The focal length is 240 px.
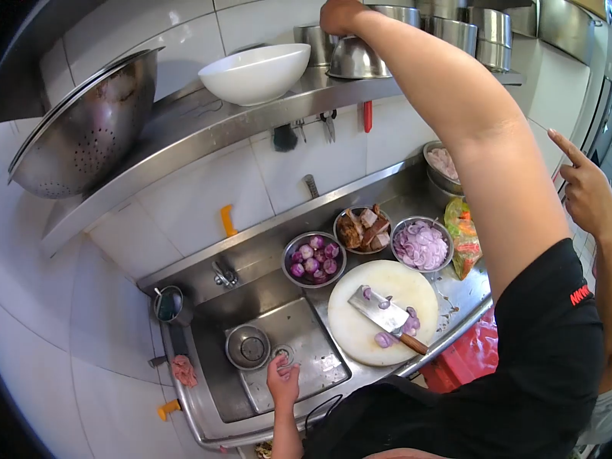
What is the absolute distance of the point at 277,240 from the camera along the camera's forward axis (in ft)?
3.344

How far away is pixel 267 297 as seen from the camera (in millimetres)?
1123

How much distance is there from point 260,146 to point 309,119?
0.547 feet

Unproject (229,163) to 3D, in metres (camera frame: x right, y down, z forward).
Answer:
(-0.229, -0.193, 0.658)

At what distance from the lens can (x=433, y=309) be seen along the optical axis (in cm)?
64.5

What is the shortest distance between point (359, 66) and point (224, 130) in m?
0.254

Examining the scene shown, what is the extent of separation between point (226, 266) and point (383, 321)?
61.4 cm

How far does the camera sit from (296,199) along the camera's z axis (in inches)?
34.29

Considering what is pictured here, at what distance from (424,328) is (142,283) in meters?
1.059

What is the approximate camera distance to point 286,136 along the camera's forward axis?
64.3 cm

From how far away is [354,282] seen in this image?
0.769 m

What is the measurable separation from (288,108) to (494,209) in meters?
0.288

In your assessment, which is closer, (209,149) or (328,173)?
(209,149)

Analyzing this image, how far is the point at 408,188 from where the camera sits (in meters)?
1.030

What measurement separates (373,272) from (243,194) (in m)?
0.508

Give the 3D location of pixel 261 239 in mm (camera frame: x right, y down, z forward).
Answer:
(-187, 43, 985)

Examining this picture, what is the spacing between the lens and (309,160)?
761 mm

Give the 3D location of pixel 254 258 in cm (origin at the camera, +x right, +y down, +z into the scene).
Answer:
(-21.4, 12.3, 96.9)

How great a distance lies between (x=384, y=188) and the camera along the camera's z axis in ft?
3.316
